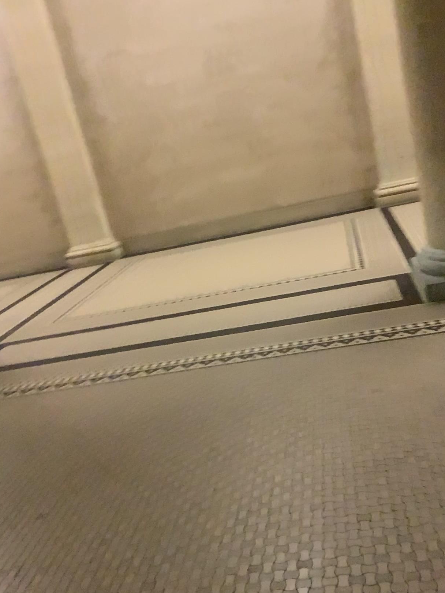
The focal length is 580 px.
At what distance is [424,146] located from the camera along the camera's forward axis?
363 cm

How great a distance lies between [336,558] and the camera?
182 cm

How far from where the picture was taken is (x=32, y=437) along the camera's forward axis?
3231 mm

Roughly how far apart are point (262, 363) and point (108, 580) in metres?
1.69

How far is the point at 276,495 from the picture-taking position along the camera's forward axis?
2198 mm

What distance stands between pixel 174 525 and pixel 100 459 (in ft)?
2.43

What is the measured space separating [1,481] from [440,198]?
2.99 m

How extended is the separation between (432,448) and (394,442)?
0.16 meters

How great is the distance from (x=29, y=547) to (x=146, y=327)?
2491 millimetres

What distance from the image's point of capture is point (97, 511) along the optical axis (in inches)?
93.3

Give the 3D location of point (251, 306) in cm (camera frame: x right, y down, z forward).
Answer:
(23, 7, 458)

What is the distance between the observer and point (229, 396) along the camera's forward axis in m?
3.13

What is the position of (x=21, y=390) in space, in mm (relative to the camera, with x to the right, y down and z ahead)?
(-1361, 637, 3999)

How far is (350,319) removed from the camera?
381 centimetres

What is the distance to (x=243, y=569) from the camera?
6.12 ft

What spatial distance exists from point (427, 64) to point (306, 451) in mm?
2456

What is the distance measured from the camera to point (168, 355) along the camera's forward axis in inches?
156

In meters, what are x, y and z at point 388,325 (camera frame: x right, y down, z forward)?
(1.01, 0.17, 3.55)
